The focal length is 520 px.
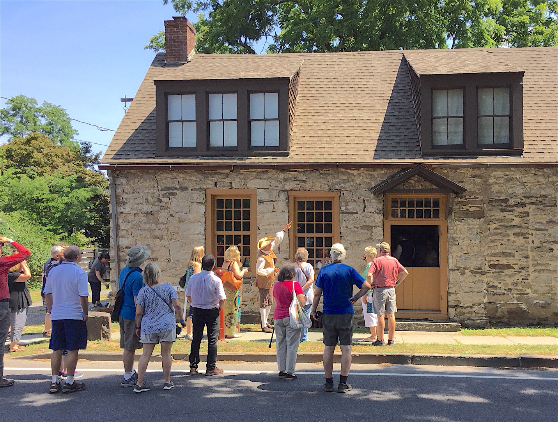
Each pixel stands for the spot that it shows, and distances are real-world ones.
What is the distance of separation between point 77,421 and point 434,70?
10639 millimetres

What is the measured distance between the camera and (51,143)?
3294 cm

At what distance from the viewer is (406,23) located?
21.9 m

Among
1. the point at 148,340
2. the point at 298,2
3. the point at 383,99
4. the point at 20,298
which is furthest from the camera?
the point at 298,2

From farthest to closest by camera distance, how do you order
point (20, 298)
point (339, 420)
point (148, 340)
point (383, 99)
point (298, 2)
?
point (298, 2) > point (383, 99) > point (20, 298) > point (148, 340) > point (339, 420)

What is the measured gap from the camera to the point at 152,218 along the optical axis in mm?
12266

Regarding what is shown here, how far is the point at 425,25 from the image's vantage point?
69.7 ft

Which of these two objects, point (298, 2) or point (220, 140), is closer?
point (220, 140)

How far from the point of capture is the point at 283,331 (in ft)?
24.3

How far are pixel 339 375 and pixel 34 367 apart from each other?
4911 mm

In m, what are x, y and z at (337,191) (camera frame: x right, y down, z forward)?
(1.37, -0.46, 11.96)

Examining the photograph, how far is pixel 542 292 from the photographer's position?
11.5 m

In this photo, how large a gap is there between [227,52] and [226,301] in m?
18.0

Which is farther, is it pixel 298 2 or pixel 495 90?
pixel 298 2

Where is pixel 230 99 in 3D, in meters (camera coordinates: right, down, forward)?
(-1.19, -2.75, 12.68)

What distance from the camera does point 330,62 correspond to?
15289 millimetres

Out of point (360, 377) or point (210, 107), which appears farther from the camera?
point (210, 107)

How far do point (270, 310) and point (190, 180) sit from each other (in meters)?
3.56

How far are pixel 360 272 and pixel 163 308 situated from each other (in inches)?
247

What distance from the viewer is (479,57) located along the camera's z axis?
44.8 feet

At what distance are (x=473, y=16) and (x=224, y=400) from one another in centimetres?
2056

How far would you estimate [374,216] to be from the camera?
11828 mm

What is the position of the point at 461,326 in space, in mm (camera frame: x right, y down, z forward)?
(4098, 2595, 11555)
